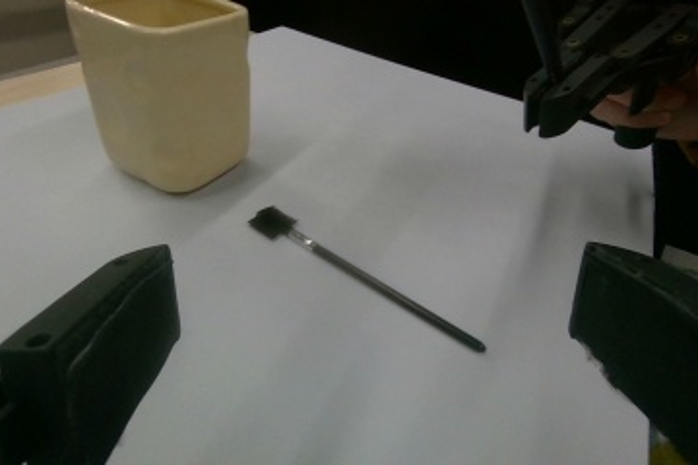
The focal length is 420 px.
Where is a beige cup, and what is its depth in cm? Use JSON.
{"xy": [161, 47], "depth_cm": 21.9}
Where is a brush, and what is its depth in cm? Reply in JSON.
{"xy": [272, 223], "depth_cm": 27.8}
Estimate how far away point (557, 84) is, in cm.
19.3
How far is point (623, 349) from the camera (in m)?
0.074
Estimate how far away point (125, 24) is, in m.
0.216
